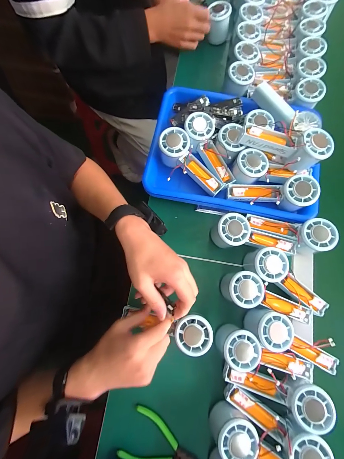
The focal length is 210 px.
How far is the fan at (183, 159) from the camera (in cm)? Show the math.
Endpoints: (165, 128), (213, 196)
Real size ≈ 16.3 cm
Size in pixels = √((213 - 165)² + (196 - 128)²) = 83 px
Distance = focal length × real size / size in pixels = 210 × 16.3 / 83 = 41.2 cm
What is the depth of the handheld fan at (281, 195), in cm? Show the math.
Endpoints: (227, 198), (319, 184)
Real size ≈ 17.6 cm
Size in pixels = √((319 - 227)² + (198 - 184)²) = 93 px
Distance = focal length × real size / size in pixels = 210 × 17.6 / 93 = 39.7 cm
